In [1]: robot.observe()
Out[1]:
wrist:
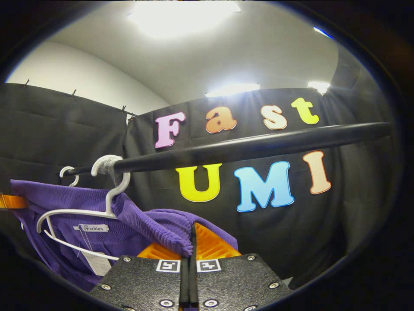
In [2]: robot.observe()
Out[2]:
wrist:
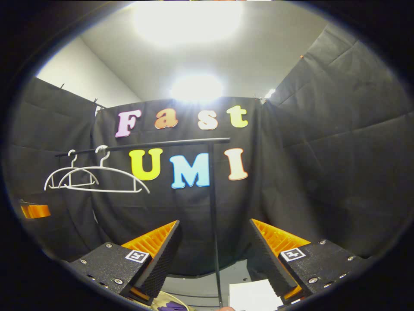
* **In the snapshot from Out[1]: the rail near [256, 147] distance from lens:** 113 mm
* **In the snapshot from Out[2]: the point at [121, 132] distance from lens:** 1176 mm
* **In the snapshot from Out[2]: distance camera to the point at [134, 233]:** 972 mm
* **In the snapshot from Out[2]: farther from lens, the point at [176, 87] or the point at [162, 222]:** the point at [176, 87]
